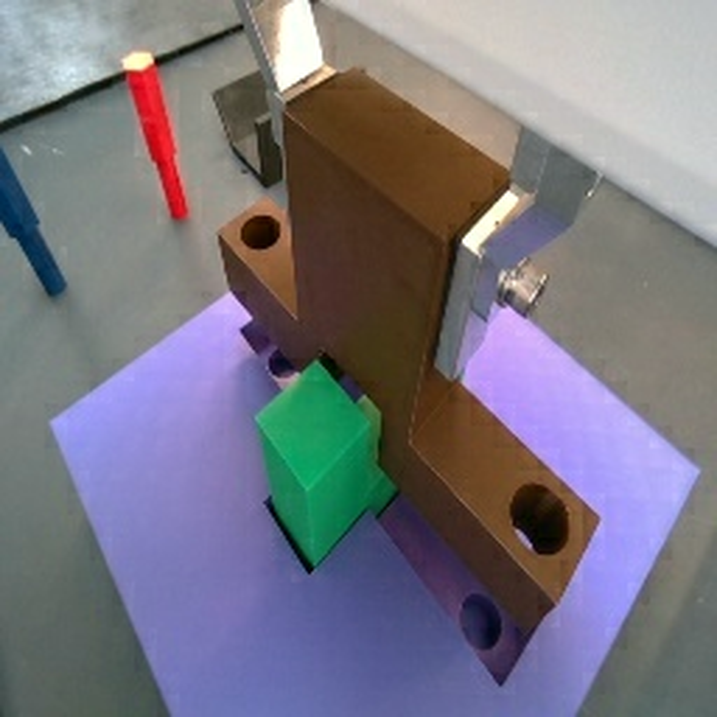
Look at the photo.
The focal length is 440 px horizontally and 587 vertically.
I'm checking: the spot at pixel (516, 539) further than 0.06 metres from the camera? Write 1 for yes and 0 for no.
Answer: 1
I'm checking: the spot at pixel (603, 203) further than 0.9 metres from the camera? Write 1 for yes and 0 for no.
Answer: 0
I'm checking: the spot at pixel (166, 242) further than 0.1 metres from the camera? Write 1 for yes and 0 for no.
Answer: 1
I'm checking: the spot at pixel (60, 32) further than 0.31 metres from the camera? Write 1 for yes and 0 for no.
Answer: 1
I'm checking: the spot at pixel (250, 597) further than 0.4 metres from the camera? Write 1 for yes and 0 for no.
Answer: 0
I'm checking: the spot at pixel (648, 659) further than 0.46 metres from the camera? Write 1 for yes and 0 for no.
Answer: 0
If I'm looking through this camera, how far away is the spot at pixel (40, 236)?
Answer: ~0.312 metres
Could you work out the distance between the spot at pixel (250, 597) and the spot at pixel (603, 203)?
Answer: ~0.394 metres
